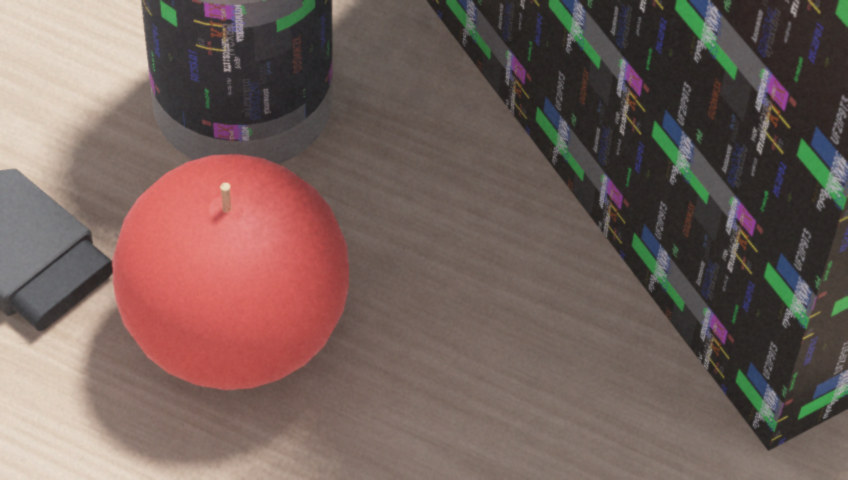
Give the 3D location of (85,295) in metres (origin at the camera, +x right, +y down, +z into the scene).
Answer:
(-0.098, 0.016, 0.664)

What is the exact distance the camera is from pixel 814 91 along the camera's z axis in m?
0.535

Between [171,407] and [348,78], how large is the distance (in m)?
0.129

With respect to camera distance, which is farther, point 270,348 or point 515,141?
point 515,141

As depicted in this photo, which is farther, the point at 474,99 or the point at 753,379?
the point at 474,99

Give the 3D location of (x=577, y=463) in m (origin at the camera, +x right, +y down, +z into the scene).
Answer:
(0.043, 0.062, 0.640)

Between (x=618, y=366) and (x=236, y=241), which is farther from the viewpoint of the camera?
(x=618, y=366)

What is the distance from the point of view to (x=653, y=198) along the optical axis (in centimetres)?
64.1

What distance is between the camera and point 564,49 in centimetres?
65.3

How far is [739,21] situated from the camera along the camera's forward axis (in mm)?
554

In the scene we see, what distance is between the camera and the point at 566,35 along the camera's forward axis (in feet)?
2.125

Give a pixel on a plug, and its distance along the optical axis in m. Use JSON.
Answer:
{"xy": [43, 254], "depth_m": 0.661}

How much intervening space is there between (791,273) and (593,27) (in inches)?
3.68

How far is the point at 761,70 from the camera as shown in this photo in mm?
554

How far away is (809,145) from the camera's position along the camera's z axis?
54.8cm

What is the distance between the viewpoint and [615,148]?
2.132ft

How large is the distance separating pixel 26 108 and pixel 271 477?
151 millimetres

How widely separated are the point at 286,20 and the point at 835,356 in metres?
0.178
